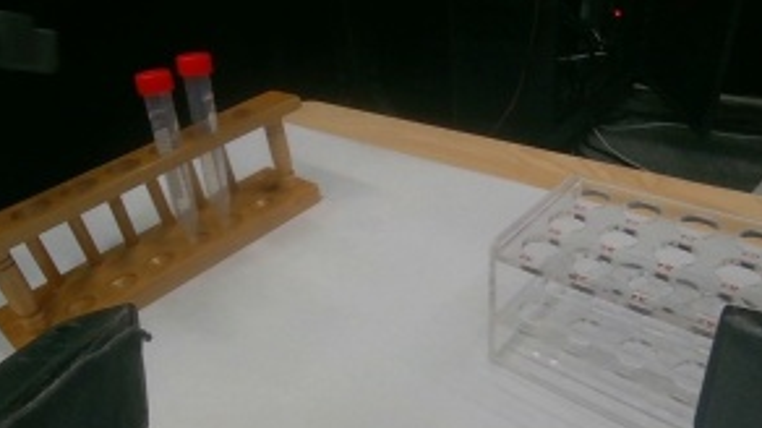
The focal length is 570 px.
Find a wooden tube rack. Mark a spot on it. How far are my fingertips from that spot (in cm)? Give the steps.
Where the fingertips would meet: at (406, 327), depth ≈ 11.2 cm
Wooden tube rack: at (129, 275), depth ≈ 38.6 cm
Ahead = object depth − fingertip depth = 38.6 − 11.2 = 27.4 cm
Right of the fingertips ≈ -16.7 cm
Down from the fingertips ≈ -1.9 cm
Total distance = √(ahead² + right² + down²) = √(27.4² + (-16.7)² + (-1.9)²) = 32.1 cm
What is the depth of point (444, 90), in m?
1.577
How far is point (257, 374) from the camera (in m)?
0.314
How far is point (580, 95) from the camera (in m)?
1.728
